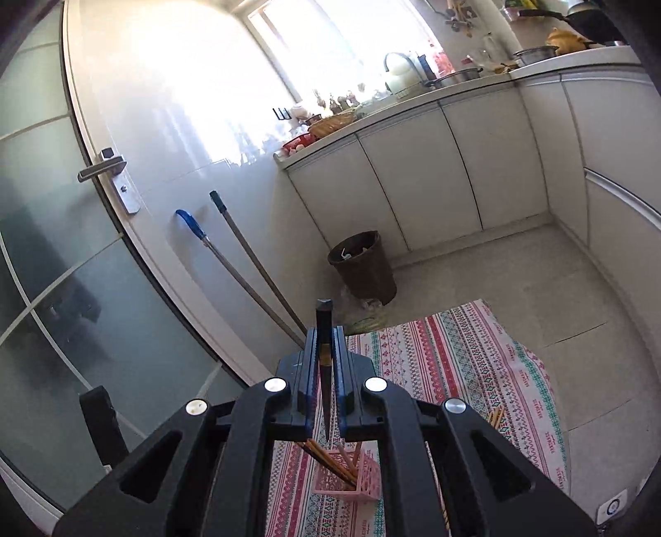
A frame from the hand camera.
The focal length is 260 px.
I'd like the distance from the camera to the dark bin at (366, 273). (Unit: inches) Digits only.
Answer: 42.0
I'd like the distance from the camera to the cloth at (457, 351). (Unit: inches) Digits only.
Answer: 18.1
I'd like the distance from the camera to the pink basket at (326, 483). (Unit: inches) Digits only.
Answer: 11.3
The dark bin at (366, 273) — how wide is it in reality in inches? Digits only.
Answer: 8.5
